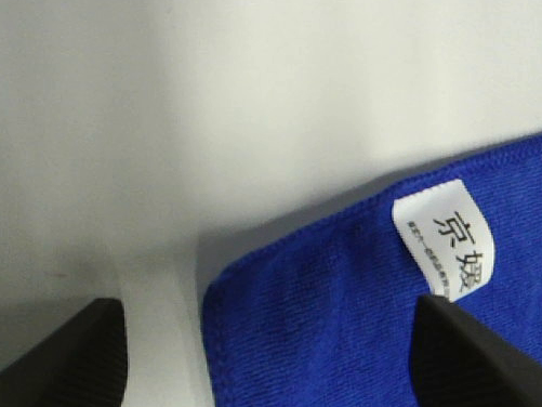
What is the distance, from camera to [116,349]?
11.3cm

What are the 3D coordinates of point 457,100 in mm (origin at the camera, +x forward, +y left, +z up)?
(158, -55, 30)

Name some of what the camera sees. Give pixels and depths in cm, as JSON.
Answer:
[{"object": "tag", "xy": [447, 237], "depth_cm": 15.2}]

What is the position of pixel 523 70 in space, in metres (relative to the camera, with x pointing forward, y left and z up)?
(0.167, -0.078, 0.041)

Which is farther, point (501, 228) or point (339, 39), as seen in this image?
point (501, 228)

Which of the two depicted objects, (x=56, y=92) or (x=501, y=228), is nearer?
(x=56, y=92)

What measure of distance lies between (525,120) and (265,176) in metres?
0.091

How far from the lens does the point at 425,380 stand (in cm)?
11.3

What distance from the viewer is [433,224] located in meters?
0.153

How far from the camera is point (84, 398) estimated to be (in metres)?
0.097

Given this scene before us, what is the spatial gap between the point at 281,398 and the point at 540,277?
97 mm

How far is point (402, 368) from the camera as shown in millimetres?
161

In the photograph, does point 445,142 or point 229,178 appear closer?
point 229,178

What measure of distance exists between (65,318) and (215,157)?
0.165 feet

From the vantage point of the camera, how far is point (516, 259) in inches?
6.81

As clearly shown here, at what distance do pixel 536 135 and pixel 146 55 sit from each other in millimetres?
125

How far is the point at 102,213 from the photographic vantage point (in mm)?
120

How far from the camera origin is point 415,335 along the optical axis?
0.387 ft
